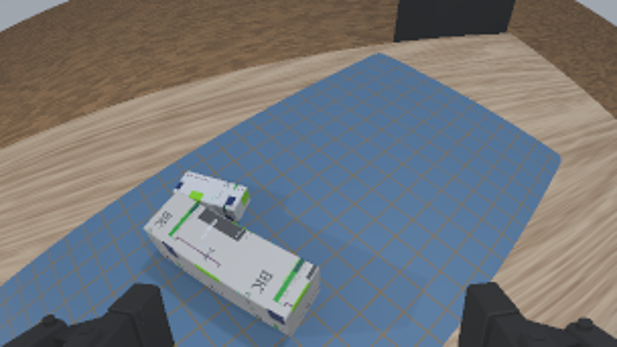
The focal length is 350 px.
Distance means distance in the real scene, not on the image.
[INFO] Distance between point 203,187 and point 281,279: 12.1 cm
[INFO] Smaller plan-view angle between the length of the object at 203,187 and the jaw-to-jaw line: 17°
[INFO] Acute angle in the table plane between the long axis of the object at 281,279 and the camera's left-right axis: 31°
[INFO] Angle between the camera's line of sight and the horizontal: 48°
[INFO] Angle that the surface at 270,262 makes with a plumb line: 90°
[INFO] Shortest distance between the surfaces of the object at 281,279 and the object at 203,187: 1.0 cm
